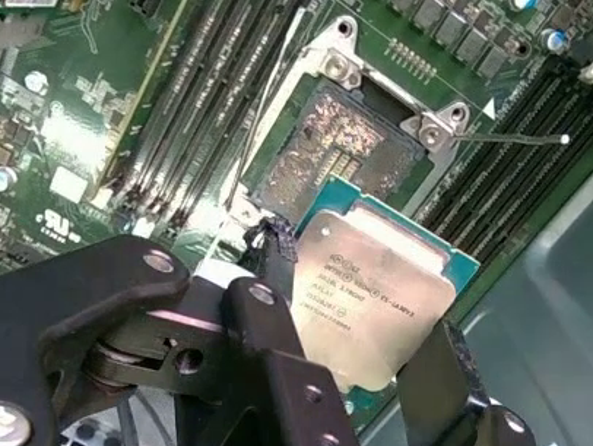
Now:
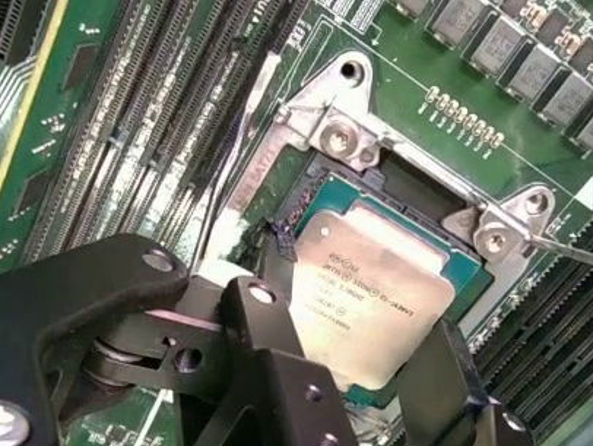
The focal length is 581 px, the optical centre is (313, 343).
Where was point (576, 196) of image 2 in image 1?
[483, 110]
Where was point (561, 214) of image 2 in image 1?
[474, 122]
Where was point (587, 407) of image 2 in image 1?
[498, 262]
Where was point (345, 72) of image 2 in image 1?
[341, 29]
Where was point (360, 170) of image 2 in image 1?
[349, 89]
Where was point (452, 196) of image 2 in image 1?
[405, 107]
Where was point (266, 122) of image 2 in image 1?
[293, 58]
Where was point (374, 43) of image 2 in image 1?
[358, 10]
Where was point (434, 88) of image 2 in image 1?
[394, 39]
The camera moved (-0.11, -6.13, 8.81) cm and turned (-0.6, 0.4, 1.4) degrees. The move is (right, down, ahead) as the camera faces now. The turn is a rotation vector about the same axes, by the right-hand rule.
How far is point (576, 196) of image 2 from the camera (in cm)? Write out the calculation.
Match in image 1: (483, 110)
Lens distortion: small
Without the rotation = (483, 110) rotated by (0.6, -0.4, -1.4) degrees = (474, 99)
Shift in x = 474 - 576 = -102 px
Pixels from centre = 474 - 313 = 161 px
Depth = (focal length · move right - pixels from centre · move ahead) / shift = (581 · (-0.11) - 161 · 8.81) / (-102) = (-63.91 - 1418.41) / (-102) = -1482.32 / (-102) = 14.5 cm
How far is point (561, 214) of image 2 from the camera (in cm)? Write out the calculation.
Match in image 1: (474, 122)
Lens distortion: small
Without the rotation = (474, 122) rotated by (0.6, -0.4, -1.4) degrees = (465, 112)
Shift in y = 112 - 214 = -102 px
Pixels from centre = 112 - 343 = -231 px
Depth = (focal length · move down - pixels from centre · move ahead) / shift = (581 · (-6.13) - (-231) · 8.81) / (-102) = (-3561.53 - (-2035.11)) / (-102) = -1526.42 / (-102) = 15.0 cm
